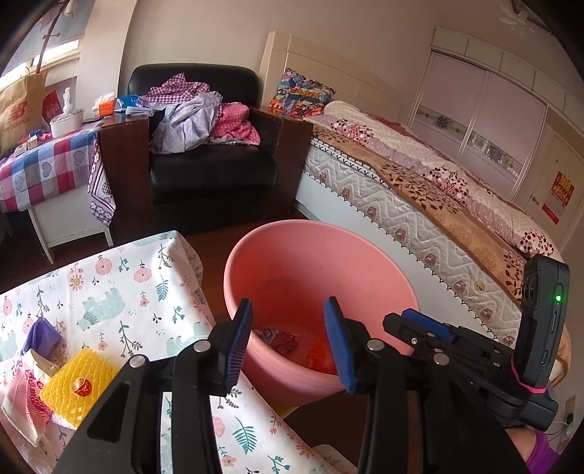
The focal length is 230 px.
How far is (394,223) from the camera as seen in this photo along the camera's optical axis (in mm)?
800

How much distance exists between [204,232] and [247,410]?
3.162 ft

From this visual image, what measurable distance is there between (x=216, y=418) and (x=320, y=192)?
1056 millimetres

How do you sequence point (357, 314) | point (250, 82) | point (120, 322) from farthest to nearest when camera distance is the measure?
point (250, 82)
point (357, 314)
point (120, 322)

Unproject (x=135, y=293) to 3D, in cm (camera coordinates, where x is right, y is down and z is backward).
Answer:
(-16.8, 5.0, -19.9)

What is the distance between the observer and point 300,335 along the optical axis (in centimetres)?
40.7

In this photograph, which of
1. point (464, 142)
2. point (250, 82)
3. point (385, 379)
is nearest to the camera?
point (385, 379)

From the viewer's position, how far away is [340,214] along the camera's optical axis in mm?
1020

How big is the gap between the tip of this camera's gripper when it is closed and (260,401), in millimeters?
98

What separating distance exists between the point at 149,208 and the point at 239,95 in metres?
0.88

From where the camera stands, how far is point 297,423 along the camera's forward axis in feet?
1.60

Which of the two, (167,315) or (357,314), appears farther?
(357,314)

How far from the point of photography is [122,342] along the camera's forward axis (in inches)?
6.15

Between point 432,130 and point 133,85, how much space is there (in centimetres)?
315.2

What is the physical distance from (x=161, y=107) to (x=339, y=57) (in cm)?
139.5

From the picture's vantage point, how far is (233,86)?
1052 millimetres

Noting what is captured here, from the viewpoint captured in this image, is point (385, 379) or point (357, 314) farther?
point (357, 314)

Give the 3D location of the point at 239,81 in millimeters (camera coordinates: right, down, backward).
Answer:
(-308, -1010, -1061)

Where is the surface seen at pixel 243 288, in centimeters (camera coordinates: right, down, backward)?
(-5.6, 4.8, -25.9)

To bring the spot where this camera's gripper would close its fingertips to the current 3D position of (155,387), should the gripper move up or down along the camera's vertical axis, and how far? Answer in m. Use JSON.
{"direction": "down", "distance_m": 0.017}

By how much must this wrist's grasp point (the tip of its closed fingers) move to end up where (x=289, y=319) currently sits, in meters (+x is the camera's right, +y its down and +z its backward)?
(-0.002, 0.100, -0.276)

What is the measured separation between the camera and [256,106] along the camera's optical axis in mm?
1182

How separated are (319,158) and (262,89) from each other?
703 mm

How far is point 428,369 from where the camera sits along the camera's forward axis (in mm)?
65

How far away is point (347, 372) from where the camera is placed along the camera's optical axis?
0.232 ft

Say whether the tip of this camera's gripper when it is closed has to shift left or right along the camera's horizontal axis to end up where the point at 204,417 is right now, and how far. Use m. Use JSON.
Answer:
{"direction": "left", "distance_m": 0.024}

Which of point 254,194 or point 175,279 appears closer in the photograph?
point 175,279
